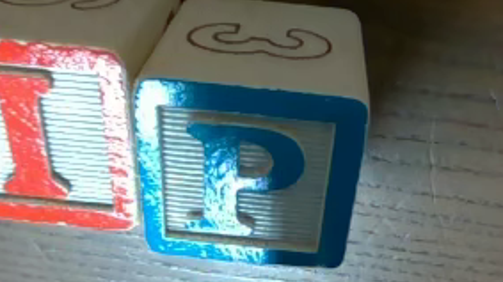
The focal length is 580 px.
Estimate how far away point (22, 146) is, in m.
0.08
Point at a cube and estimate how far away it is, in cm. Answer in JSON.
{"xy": [251, 91], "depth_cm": 7.1}
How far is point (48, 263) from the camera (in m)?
0.13
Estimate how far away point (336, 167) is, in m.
0.08
